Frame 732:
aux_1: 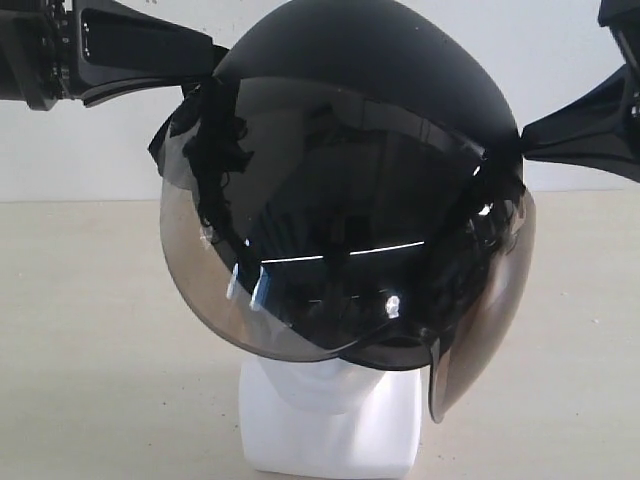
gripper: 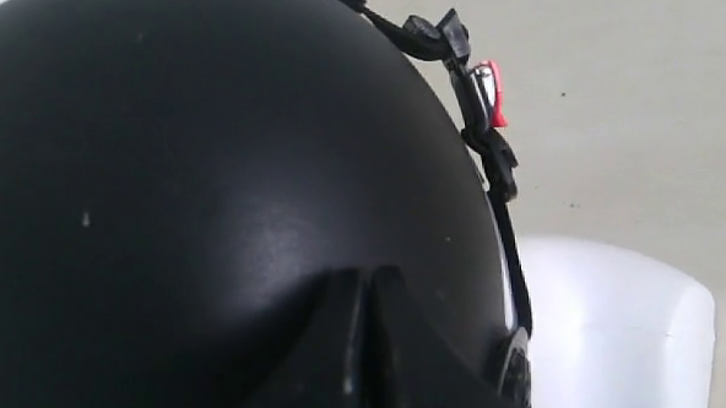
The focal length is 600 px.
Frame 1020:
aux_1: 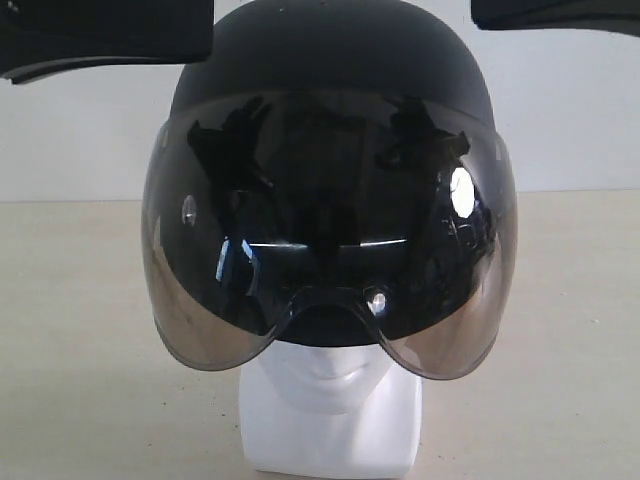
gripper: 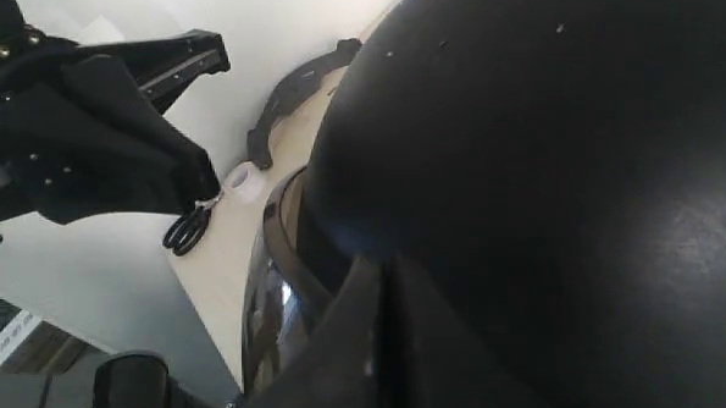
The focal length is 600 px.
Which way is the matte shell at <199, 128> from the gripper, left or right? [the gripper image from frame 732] The matte shell at <199, 128>? left.
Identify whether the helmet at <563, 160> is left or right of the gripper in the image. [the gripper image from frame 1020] Easy: right.
